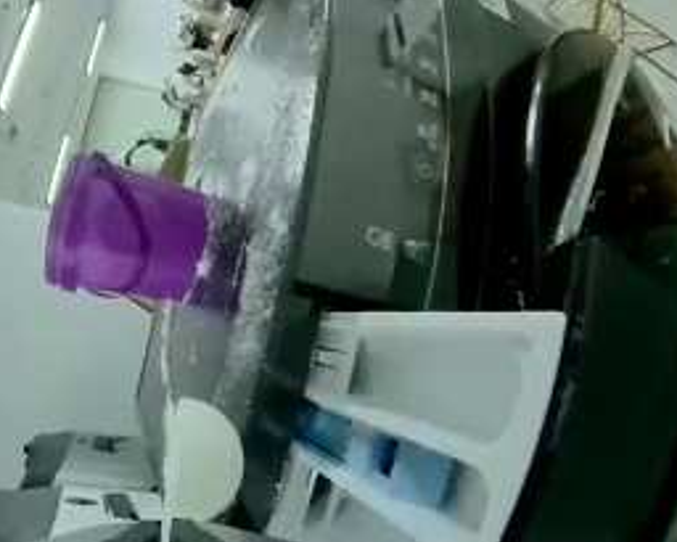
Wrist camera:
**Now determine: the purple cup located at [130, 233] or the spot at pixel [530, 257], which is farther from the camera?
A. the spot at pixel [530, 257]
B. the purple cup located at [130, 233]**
B

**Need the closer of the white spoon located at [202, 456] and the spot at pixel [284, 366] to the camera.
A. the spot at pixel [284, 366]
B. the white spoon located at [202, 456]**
B

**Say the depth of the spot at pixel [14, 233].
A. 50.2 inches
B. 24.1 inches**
A

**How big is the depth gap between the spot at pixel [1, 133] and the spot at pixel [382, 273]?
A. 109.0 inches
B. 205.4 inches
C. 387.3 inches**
A

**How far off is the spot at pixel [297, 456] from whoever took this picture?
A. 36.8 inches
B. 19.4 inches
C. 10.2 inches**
C

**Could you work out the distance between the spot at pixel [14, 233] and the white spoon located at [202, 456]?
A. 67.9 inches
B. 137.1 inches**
A

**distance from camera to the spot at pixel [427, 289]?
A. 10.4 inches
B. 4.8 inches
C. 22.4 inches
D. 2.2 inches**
A

